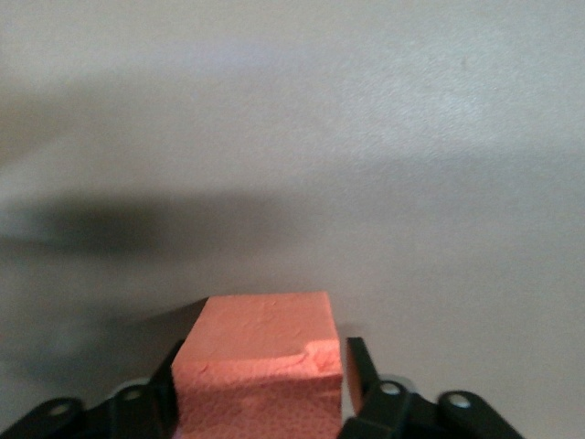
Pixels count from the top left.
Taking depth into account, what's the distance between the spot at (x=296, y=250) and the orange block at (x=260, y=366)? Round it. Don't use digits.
Seven centimetres.

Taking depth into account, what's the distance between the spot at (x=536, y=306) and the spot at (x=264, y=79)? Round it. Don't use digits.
Eighteen centimetres.

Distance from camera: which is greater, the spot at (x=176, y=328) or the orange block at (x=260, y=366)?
The spot at (x=176, y=328).

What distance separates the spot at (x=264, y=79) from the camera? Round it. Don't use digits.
Sixteen centimetres.

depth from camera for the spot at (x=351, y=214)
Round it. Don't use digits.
Seventeen centimetres.

